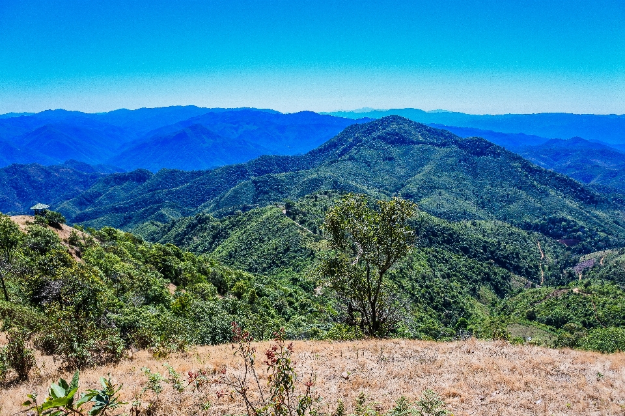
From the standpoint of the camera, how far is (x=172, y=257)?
55.8m

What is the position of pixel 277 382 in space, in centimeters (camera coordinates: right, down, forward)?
(-63, 308, 571)

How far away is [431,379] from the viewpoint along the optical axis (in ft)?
39.2

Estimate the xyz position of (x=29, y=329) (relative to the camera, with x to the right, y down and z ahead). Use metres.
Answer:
(-11.79, 5.08, 13.47)

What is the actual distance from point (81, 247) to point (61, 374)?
131 ft

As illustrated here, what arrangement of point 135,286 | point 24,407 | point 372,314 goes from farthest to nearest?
point 135,286, point 372,314, point 24,407

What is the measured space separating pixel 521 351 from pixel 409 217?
831cm

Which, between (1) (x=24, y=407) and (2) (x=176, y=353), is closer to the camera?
(1) (x=24, y=407)

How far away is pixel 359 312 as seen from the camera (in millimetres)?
24109

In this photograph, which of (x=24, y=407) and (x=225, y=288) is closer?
(x=24, y=407)

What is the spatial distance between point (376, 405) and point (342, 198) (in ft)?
38.1

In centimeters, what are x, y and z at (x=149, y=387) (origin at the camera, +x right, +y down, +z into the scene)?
(-491, 539, 972)

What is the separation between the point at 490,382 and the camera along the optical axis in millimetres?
11414

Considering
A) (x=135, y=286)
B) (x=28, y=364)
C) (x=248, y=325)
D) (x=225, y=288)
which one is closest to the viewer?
(x=28, y=364)

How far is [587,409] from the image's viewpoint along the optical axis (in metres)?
9.79

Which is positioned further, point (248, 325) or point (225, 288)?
point (225, 288)

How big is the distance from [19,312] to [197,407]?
12.8 metres

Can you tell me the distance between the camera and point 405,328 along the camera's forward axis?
36188mm

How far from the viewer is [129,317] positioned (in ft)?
58.0

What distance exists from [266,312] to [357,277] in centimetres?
2416

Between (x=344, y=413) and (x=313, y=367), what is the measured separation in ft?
13.3

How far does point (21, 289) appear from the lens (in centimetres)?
2303

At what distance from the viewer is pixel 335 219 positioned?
779 inches
